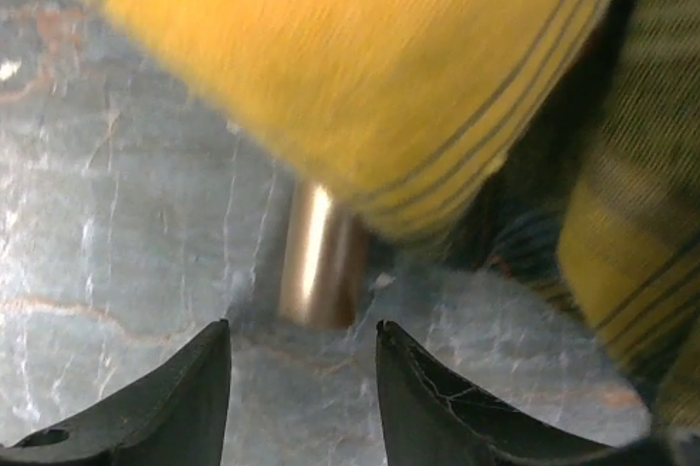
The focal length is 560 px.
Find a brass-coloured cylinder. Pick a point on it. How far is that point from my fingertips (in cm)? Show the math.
Where the fingertips would meet: at (302, 329), depth ≈ 14.9 cm
Brass-coloured cylinder: at (321, 264), depth ≈ 13.1 cm
Ahead = object depth - fingertip depth = 13.1 - 14.9 = -1.8 cm
Right of the fingertips ≈ 0.5 cm
Down from the fingertips ≈ -1.7 cm
Straight-line distance = √(ahead² + right² + down²) = √((-1.8)² + 0.5² + (-1.7)²) = 2.5 cm
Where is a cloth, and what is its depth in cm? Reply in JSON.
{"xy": [381, 66], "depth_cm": 5.7}
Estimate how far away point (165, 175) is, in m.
0.145
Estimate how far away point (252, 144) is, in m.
0.145
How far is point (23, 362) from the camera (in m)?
0.152
